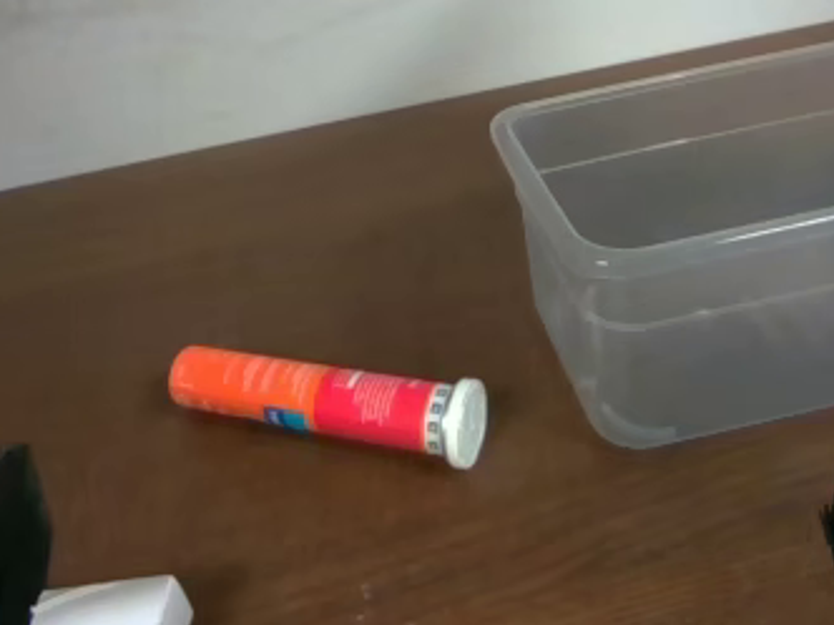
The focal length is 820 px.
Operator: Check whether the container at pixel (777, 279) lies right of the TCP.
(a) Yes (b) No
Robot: a
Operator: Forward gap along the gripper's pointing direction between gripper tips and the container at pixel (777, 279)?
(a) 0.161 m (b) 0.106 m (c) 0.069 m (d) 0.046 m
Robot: a
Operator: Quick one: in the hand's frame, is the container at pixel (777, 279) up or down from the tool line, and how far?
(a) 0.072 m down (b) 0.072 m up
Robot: a
